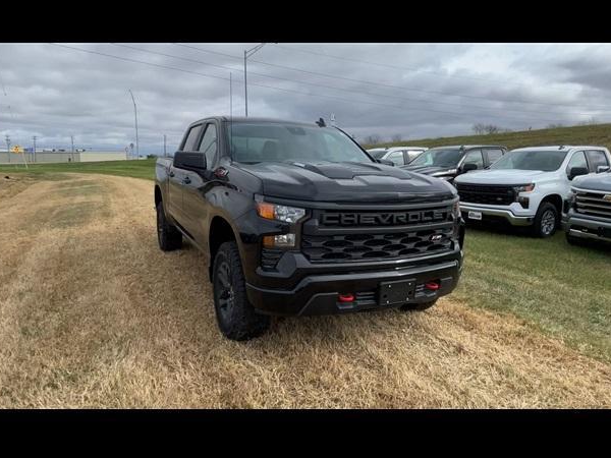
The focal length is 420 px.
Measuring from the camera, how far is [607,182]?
6.21 meters

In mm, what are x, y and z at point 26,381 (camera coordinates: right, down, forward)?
(-1865, 1019, 2857)

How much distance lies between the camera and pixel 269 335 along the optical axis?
3.52 meters

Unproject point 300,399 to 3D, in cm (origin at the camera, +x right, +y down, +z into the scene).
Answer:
(-3, 110, 272)

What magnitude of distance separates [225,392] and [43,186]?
19.1m

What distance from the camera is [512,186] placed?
756 centimetres

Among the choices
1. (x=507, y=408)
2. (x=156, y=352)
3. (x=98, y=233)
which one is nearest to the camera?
(x=507, y=408)

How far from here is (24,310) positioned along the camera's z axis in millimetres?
4023

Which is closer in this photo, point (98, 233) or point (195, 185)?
point (195, 185)

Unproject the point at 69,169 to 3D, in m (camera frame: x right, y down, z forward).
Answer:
(-21.48, -5.44, 38.69)

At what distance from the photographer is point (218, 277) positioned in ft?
11.5

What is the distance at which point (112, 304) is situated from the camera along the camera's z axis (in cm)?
421

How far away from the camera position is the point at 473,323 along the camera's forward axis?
3.81m

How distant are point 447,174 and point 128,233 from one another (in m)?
7.28

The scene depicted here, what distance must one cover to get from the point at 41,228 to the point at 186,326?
6.06 m

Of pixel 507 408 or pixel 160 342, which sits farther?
pixel 160 342

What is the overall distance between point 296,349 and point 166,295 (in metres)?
1.85

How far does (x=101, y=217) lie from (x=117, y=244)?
309 cm

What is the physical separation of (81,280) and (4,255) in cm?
197

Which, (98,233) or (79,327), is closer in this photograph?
(79,327)

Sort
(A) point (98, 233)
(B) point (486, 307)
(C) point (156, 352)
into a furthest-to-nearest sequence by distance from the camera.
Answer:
(A) point (98, 233) → (B) point (486, 307) → (C) point (156, 352)

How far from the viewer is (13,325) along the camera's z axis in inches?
146

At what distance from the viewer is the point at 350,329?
366 centimetres
